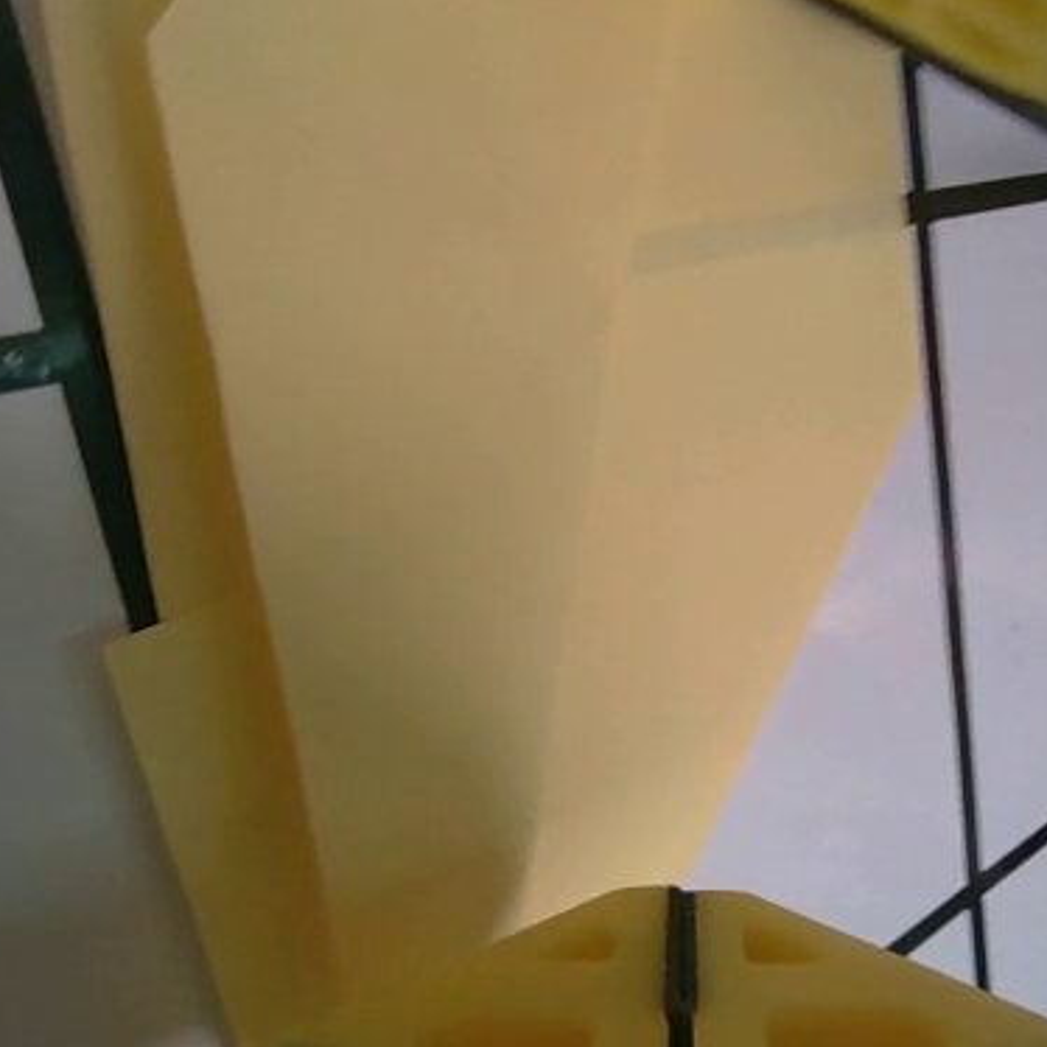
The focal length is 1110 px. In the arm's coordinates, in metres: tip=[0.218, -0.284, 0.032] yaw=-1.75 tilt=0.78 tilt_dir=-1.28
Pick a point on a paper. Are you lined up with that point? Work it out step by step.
Paper: pixel (477, 418)
Spot straight below the gripper: (515, 847)
Offset right in the image ≈ -0.004 m
Offset up in the image ≈ 0.043 m
Image right, in the arm's axes = (cos(yaw), sin(yaw)) = (cos(-1.75), sin(-1.75)) = (-0.178, -0.984)
Image up, in the arm's axes = (-sin(yaw), cos(yaw)) = (0.984, -0.178)
Move = offset right × image right + offset up × image up = -0.004 × (-0.178, -0.984) + 0.043 × (0.984, -0.178) = (0.043, -0.004) m
Goal = tip + move = (0.218, -0.284) + (0.043, -0.004) = (0.261, -0.288) m
Length of the move = √(0.043² + (-0.004)²) = 0.043 m
Lined up (within 0.02 m)? 0.043 ≥ 0.02, so no
